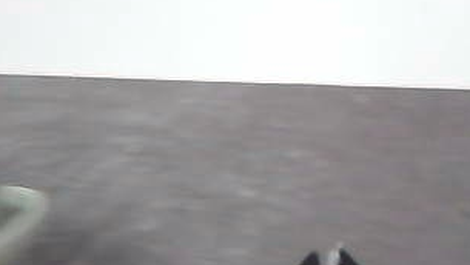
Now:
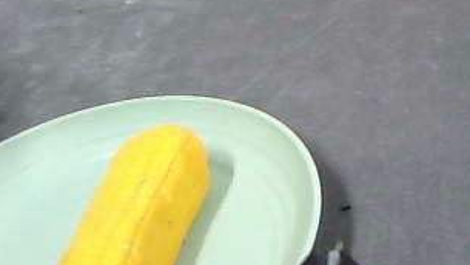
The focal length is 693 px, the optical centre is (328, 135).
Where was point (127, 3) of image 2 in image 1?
[243, 196]
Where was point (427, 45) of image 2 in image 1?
out of view
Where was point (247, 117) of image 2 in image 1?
out of view
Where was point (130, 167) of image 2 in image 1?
out of view
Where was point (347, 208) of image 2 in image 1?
out of view
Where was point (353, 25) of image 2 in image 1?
[445, 262]
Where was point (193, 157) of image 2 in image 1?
out of view
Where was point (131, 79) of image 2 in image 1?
out of view
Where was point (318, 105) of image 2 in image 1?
out of view
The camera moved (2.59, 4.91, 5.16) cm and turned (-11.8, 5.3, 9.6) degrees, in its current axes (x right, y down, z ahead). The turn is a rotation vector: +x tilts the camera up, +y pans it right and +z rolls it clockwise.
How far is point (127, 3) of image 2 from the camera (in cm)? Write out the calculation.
In image 1: (243, 196)
Lens distortion: small
With the camera's turn undone = (243, 196) rotated by (11.8, -5.3, -9.6) degrees = (177, 72)
Disparity in y = 72 - 3 = 69 px
Pixels from centre = 72 - 135 = -63 px
Depth = (focal length * move down - pixels from centre * move ahead) / disparity = (693 * 4.91 - (-63) * 5.16) / 69 = (3402.63 - (-325.08)) / 69 = 3727.71 / 69 = 54.0 cm
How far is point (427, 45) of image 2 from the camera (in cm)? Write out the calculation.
In image 1: out of view, so can't triangulate
Depth ≈ 42.0 cm
